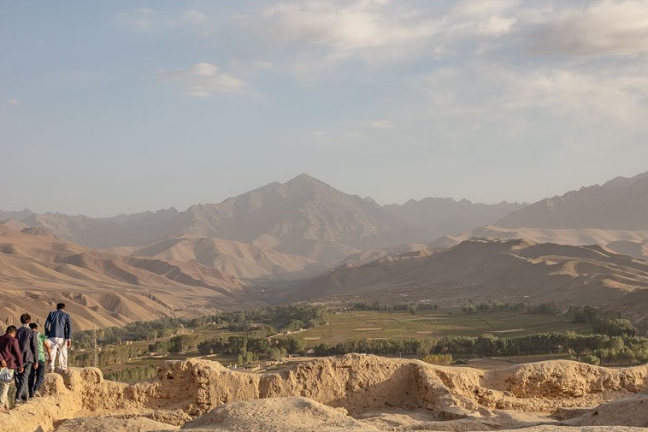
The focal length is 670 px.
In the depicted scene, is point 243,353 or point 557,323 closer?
point 243,353

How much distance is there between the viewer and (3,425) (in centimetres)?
1135

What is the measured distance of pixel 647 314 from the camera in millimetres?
60499

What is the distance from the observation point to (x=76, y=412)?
13771mm

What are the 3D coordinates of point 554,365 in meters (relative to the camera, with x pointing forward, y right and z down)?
(16.13, 5.53, 3.60)

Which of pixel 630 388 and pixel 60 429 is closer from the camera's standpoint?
pixel 60 429

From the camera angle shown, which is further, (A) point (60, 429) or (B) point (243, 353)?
(B) point (243, 353)

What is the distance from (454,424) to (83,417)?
722cm

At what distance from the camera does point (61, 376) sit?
13723mm

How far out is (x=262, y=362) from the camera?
47502 mm

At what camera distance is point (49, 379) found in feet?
44.1

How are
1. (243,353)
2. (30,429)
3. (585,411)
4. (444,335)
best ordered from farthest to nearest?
(444,335) > (243,353) > (585,411) > (30,429)

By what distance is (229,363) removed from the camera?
48423 mm

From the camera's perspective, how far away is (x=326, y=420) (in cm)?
1162

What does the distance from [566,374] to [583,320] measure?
51.4 meters

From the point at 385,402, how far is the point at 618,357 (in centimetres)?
2846

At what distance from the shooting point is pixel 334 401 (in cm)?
1508

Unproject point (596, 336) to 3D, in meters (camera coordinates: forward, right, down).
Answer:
(46.75, 18.95, 8.40)

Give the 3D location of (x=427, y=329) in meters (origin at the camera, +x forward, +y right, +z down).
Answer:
(69.32, 10.73, 11.77)

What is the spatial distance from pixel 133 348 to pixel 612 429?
193 feet

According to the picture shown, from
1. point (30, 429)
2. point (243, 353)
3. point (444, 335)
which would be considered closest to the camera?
point (30, 429)

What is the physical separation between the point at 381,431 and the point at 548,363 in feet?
23.6

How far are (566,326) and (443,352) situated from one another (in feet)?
58.0
